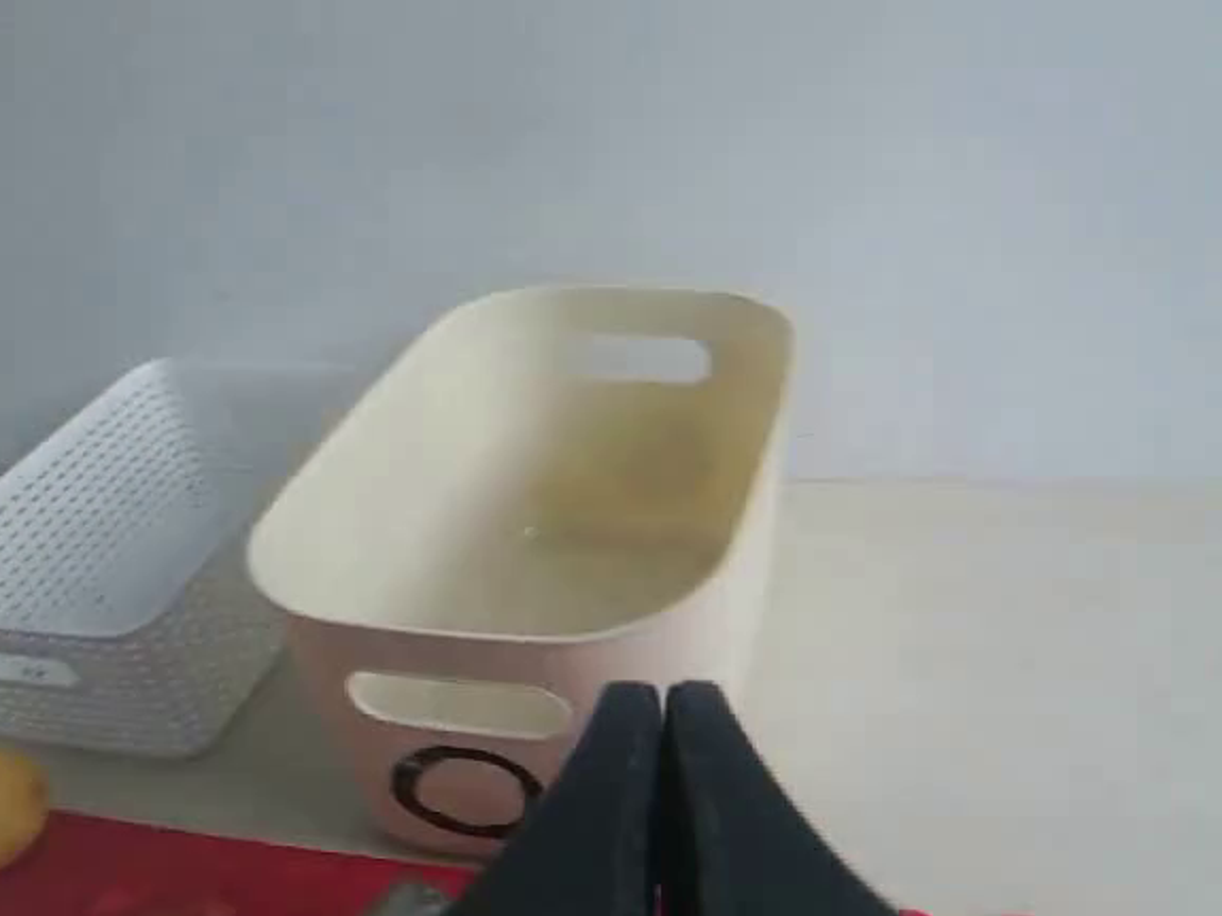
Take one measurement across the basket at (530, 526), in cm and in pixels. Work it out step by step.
Actual size ≈ 24.1 cm
Edges: (311, 691), (786, 370)
Size in the image = √((786 − 311)² + (691 − 370)²) = 573 px
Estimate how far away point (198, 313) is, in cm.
60.5
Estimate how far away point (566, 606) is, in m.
0.54
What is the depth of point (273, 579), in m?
0.37
